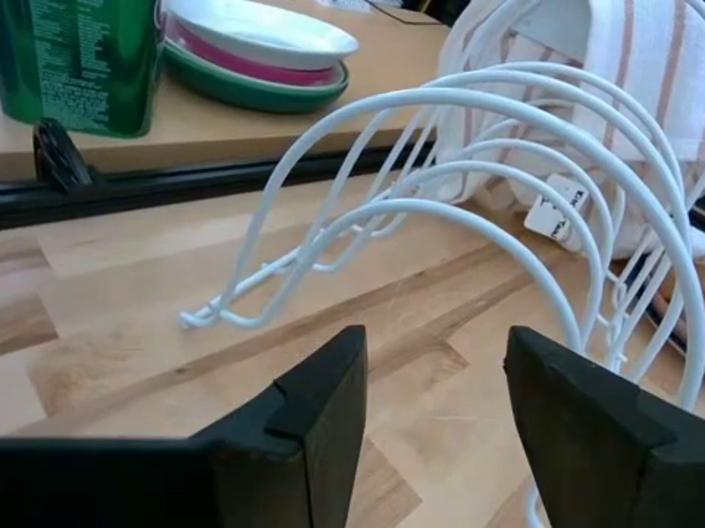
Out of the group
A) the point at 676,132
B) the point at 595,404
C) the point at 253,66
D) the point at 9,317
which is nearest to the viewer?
the point at 595,404

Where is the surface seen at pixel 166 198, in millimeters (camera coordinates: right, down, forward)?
(-141, -50, 371)

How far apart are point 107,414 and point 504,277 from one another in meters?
0.328

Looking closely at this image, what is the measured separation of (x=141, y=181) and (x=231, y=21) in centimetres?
30.4

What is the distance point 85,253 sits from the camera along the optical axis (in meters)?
0.305

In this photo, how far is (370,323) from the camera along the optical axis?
1.069 ft

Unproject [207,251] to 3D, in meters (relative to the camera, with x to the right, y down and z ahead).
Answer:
(-0.101, -0.009, 0.339)

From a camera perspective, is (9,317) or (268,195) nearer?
(268,195)

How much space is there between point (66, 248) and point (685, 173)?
413mm

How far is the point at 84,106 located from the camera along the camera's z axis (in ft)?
1.354

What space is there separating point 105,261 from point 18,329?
0.217 ft

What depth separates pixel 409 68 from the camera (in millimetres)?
988

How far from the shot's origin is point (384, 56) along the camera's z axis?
99.9 cm

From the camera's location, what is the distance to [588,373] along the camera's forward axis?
0.252ft

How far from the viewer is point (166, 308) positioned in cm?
28.7

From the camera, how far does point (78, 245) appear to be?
30.9 centimetres

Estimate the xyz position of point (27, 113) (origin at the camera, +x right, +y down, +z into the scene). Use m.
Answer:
(-0.270, -0.125, 0.410)

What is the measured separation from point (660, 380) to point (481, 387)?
17.5cm

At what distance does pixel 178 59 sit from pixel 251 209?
0.241 metres

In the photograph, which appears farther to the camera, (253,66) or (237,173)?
(253,66)

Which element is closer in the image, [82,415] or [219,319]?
[82,415]

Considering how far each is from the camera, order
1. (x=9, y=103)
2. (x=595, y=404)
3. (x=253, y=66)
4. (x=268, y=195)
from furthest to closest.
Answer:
(x=253, y=66)
(x=9, y=103)
(x=268, y=195)
(x=595, y=404)

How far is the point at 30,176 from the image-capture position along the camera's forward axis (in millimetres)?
393
